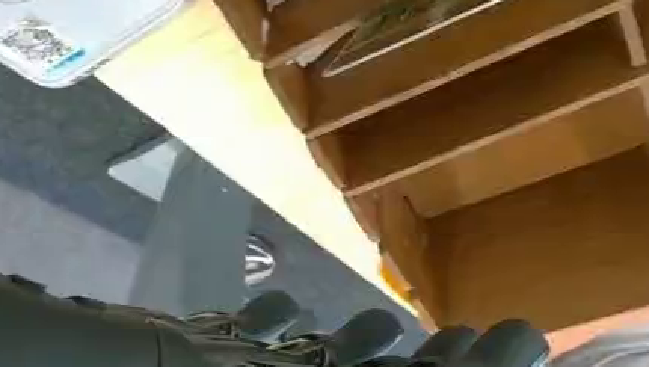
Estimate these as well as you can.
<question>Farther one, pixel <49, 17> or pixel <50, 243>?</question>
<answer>pixel <50, 243></answer>
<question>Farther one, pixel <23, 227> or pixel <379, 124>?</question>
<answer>pixel <23, 227></answer>
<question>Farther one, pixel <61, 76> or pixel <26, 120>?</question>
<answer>pixel <26, 120></answer>
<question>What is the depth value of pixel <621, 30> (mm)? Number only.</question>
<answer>185</answer>
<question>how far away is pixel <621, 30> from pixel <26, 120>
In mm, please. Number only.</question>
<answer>1497</answer>
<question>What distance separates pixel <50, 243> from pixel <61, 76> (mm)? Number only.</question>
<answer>1829</answer>
